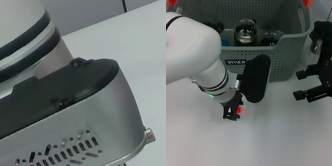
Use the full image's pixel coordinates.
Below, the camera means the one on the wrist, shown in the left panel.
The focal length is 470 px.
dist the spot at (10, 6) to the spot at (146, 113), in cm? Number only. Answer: 31.2
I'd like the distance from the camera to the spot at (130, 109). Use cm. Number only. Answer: 24.0
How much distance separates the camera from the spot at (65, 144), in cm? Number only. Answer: 24.0
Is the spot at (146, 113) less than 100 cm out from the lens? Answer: Yes
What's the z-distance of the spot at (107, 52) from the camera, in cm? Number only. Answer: 71.1
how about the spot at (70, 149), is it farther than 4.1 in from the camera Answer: Yes
